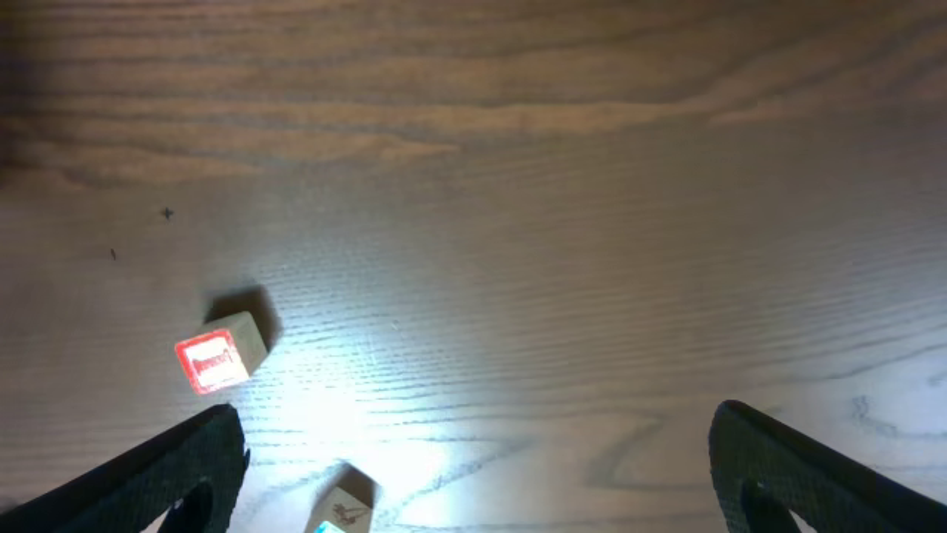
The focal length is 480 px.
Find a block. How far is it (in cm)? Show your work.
Position in the image: (222, 354)
Endpoints: (210, 323), (235, 383)
Size in the image = √((235 - 210)² + (383 - 323)²) = 65 px
Physical size ≈ 3.4 cm
Distance from the camera = focal length · physical size / size in the image = 480 · 3.4 / 65 = 25.1 cm
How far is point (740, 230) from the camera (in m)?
0.279
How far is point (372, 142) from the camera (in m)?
0.257
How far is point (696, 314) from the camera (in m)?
0.288
